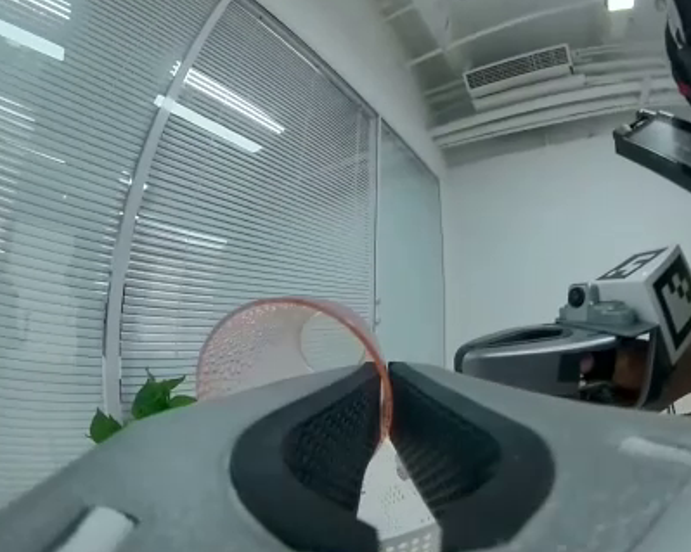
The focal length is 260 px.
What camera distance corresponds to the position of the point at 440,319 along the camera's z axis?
215.5cm

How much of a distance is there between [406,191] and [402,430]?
6.084 ft

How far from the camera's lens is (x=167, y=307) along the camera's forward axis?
677 mm

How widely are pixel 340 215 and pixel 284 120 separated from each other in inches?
19.63

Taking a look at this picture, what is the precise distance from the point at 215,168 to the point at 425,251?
1593mm

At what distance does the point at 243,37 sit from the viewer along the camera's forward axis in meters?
0.790

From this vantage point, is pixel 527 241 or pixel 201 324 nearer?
pixel 201 324

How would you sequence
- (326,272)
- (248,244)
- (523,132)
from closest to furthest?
(248,244) < (326,272) < (523,132)

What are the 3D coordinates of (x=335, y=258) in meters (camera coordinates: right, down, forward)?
(-0.049, -0.078, 1.200)

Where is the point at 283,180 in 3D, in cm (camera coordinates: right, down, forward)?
(-25.3, -36.7, 98.8)

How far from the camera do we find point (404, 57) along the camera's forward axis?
189.6 centimetres

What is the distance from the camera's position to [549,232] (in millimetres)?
1880

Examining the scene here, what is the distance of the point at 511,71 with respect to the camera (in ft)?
4.758

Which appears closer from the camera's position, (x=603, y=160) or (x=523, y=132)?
(x=603, y=160)

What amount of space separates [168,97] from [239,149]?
0.289 meters

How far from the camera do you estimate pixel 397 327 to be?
5.178ft

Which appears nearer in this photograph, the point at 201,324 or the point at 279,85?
the point at 201,324

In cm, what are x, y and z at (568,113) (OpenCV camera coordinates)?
(195.5, -142.0, 151.8)

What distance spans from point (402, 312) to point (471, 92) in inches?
76.81

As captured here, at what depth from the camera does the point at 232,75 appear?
78.6 cm

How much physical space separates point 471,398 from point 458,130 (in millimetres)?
2705

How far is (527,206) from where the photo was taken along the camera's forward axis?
6.593 ft

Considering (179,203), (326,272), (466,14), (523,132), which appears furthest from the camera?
(523,132)
